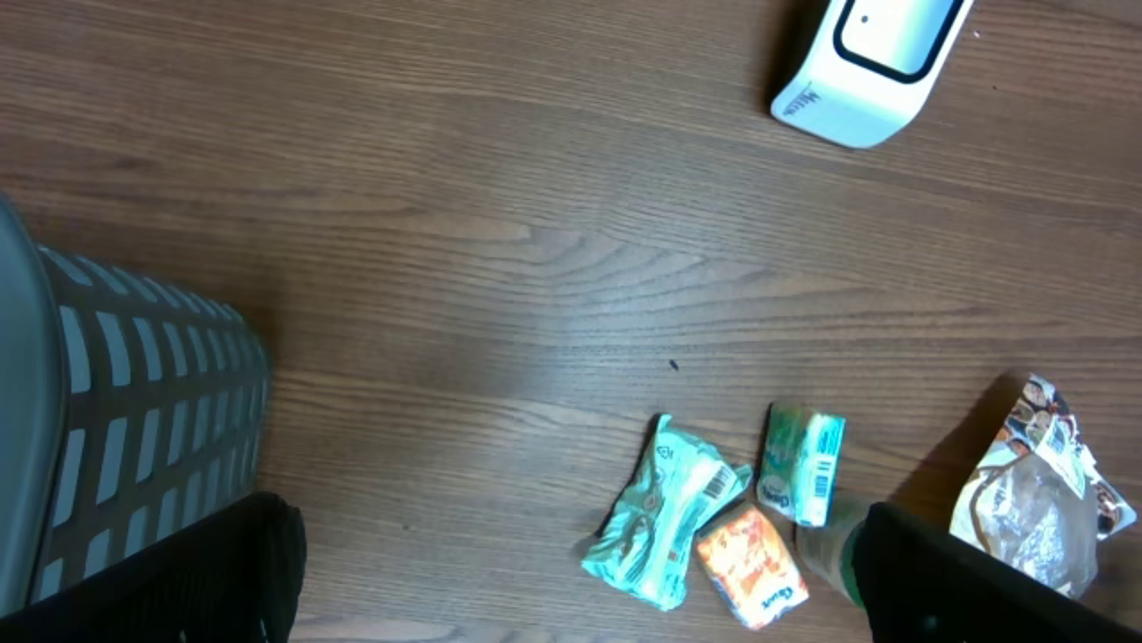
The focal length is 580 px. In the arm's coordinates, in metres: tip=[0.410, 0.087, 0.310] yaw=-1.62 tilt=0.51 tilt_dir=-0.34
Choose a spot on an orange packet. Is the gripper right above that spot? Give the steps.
Orange packet: at (743, 554)
Going straight down, the gripper lands at: (501, 383)
Gap right in the image ≈ 0.169 m
Gap up in the image ≈ -0.118 m
Image right, in the arm's axes = (cos(yaw), sin(yaw)) = (cos(-1.62), sin(-1.62)) = (-0.049, -0.999)
Image up, in the arm's axes = (-sin(yaw), cos(yaw)) = (0.999, -0.049)
Move = gap right × image right + gap up × image up = 0.169 × (-0.049, -0.999) + (-0.118) × (0.999, -0.049) = (-0.126, -0.163) m
New position = tip + move = (0.410, 0.087) + (-0.126, -0.163) = (0.284, -0.076) m
Length of the move = √((-0.126)² + (-0.163)²) = 0.206 m
Lined up (within 0.02 m)? 0.206 ≥ 0.02, so no
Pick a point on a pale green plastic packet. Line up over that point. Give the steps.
Pale green plastic packet: at (687, 483)
Going straight down, the gripper lands at: (501, 383)
Gap right in the image ≈ 0.126 m
Gap up in the image ≈ -0.066 m
Image right, in the arm's axes = (cos(yaw), sin(yaw)) = (cos(-1.62), sin(-1.62)) = (-0.049, -0.999)
Image up, in the arm's axes = (-sin(yaw), cos(yaw)) = (0.999, -0.049)
Move = gap right × image right + gap up × image up = 0.126 × (-0.049, -0.999) + (-0.066) × (0.999, -0.049) = (-0.072, -0.123) m
New position = tip + move = (0.410, 0.087) + (-0.072, -0.123) = (0.338, -0.036) m
Length of the move = √((-0.072)² + (-0.123)²) = 0.143 m
Lined up before moving (within 0.02 m)? 0.143 ≥ 0.02, so no
